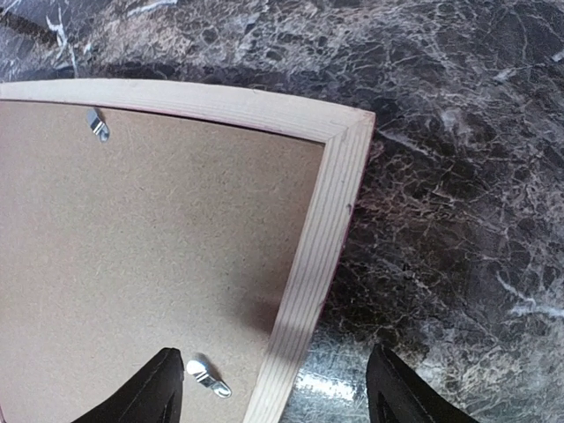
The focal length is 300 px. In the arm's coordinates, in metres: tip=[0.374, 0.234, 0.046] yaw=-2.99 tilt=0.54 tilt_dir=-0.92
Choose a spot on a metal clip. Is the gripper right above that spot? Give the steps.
Metal clip: pixel (196, 369)
Where the gripper would land: (287, 347)
Offset right in the picture ≈ -0.045 m
Offset up in the picture ≈ -0.021 m
Picture right, in the arm's axes = (cos(yaw), sin(yaw)) = (cos(-2.99), sin(-2.99)) = (-0.989, -0.151)
Picture up, in the arm's axes = (-sin(yaw), cos(yaw)) = (0.151, -0.989)
Move = offset right × picture right + offset up × picture up = -0.045 × (-0.989, -0.151) + (-0.021) × (0.151, -0.989) = (0.041, 0.028) m
New position = tip + move = (0.374, 0.234) + (0.041, 0.028) = (0.415, 0.262) m
Length of the move = √(0.041² + 0.028²) = 0.050 m
Lined up (within 0.02 m)? 0.050 ≥ 0.02, so no
